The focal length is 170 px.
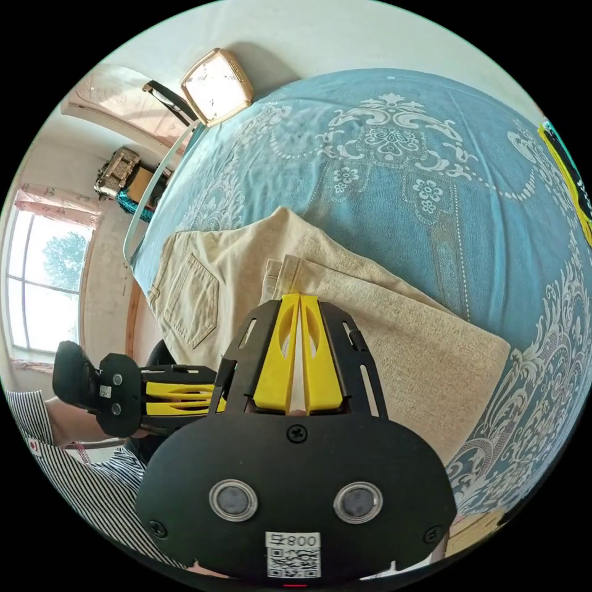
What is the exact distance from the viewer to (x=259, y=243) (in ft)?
0.69

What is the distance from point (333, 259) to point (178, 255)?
359mm

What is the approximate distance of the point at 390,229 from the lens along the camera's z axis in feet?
0.54

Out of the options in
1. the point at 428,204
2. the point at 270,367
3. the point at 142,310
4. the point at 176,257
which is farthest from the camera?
the point at 142,310

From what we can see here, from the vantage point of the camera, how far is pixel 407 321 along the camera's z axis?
131mm

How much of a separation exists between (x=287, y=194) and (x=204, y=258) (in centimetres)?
17.8

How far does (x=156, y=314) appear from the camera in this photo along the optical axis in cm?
33.3

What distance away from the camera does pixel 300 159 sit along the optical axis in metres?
0.24

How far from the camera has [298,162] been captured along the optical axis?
0.787 ft

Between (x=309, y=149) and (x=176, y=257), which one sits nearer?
(x=309, y=149)

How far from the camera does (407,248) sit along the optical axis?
0.15 metres

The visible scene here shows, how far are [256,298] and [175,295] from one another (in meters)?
0.23

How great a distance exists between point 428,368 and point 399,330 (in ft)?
0.14

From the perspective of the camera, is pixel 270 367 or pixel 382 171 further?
pixel 382 171

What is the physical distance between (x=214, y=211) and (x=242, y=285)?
239 mm

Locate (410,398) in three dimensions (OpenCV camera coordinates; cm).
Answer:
(10.2, 8.5, 11.9)

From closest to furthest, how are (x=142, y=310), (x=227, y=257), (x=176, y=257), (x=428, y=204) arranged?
(x=428, y=204) < (x=227, y=257) < (x=176, y=257) < (x=142, y=310)

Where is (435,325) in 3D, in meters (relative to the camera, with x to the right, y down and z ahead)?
(0.120, 0.020, 0.120)

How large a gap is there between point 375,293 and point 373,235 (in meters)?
0.07

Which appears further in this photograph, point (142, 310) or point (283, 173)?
point (142, 310)

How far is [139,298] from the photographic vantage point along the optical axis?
216.4cm

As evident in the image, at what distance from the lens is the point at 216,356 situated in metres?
0.24

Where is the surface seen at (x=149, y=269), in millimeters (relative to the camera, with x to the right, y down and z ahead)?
(-526, -115, 487)
